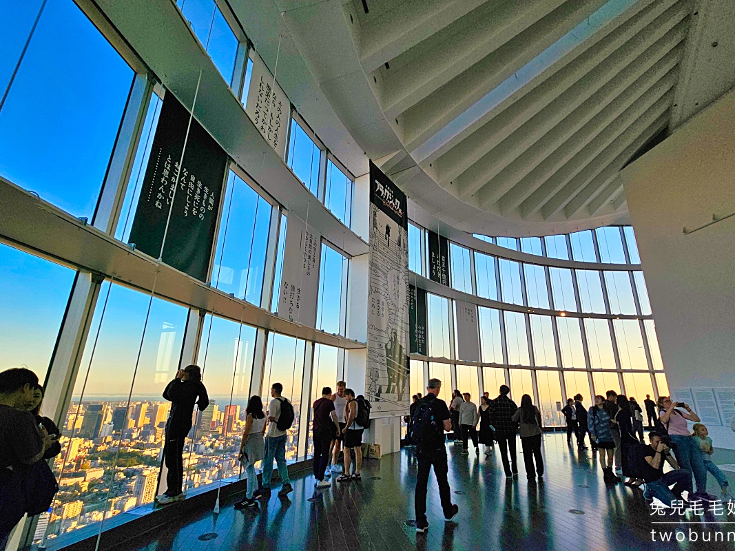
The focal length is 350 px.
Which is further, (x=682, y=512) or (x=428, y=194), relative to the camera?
(x=428, y=194)

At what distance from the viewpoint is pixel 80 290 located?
3.00 meters

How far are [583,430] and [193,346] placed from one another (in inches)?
338

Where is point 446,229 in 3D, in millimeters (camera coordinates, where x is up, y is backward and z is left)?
(1527, -11595, -2674)

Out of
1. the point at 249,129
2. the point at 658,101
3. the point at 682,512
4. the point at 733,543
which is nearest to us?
the point at 733,543

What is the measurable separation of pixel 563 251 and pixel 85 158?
15.8m

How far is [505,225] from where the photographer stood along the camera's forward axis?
11930mm

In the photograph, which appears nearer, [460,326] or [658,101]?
[658,101]

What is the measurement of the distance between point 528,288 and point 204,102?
42.2 ft

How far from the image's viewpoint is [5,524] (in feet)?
5.17

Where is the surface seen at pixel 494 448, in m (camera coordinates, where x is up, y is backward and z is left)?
(-3.99, -7.98, -2.95)

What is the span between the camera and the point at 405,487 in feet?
14.8

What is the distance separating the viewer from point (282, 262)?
229 inches

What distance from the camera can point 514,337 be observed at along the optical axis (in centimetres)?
1274

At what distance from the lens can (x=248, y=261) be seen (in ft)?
17.0

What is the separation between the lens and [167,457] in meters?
3.40

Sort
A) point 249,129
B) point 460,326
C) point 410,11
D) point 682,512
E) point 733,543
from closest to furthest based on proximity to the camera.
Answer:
1. point 733,543
2. point 682,512
3. point 249,129
4. point 410,11
5. point 460,326

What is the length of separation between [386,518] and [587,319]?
44.4 feet

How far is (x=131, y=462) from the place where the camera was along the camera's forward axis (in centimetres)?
322

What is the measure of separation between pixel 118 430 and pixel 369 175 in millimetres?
6399

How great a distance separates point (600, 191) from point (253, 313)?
39.5 feet

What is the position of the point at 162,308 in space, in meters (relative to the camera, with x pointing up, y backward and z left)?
(-0.35, -3.77, 2.13)

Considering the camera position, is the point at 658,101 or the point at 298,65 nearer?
the point at 298,65
